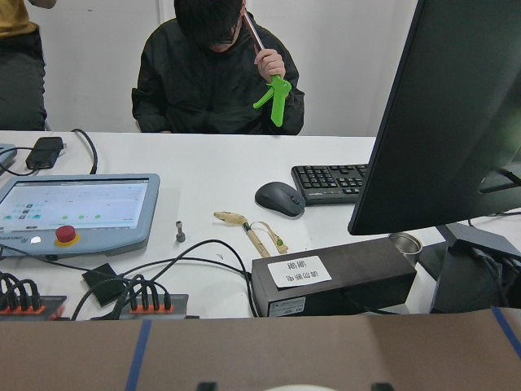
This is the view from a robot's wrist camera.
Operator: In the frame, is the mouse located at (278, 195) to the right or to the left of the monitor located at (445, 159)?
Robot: left
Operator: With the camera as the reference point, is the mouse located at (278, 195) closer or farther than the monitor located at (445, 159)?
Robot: farther
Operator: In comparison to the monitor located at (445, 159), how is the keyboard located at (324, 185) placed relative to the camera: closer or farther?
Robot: farther
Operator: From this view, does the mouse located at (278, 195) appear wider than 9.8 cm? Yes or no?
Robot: No
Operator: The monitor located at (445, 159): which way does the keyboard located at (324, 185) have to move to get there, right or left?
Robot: right
